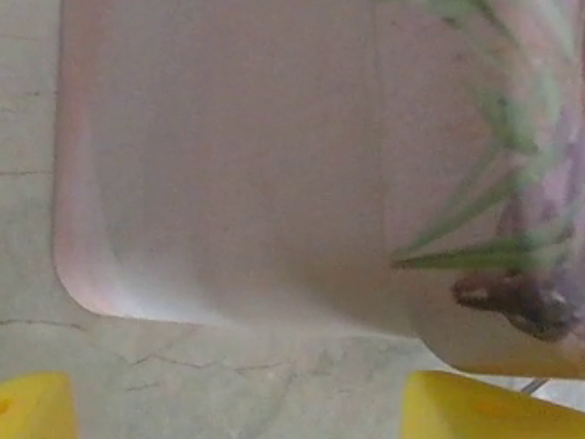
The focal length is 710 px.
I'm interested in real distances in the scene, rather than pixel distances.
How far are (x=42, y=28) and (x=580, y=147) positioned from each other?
0.094 m

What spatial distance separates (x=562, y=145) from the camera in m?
0.066

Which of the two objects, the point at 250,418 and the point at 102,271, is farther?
the point at 250,418

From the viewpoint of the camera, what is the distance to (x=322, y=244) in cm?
7.7

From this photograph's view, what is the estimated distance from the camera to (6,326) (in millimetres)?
115

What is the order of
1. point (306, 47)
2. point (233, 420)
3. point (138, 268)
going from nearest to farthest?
point (306, 47), point (138, 268), point (233, 420)

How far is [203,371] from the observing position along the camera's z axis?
144 millimetres

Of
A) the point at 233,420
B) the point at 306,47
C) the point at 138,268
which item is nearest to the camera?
the point at 306,47

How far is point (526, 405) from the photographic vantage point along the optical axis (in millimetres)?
84

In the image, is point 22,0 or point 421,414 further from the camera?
point 22,0

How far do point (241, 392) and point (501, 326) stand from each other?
93 millimetres

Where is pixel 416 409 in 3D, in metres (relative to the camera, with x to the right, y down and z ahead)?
(0.015, 0.023, 0.092)

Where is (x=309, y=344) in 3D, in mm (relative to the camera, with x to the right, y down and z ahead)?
(4, 28, 166)

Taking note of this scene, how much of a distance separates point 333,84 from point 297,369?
0.098 metres

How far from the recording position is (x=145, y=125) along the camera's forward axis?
0.102 m

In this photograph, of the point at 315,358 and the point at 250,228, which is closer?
the point at 250,228

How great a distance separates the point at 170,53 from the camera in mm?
98

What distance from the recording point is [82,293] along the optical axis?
120 mm

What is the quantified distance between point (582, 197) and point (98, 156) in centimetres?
7.2

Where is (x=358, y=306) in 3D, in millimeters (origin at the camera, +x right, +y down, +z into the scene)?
(7, 9, 77)

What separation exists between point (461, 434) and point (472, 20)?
4.2cm

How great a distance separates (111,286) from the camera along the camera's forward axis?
112mm

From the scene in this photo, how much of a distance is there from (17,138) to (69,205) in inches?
0.59
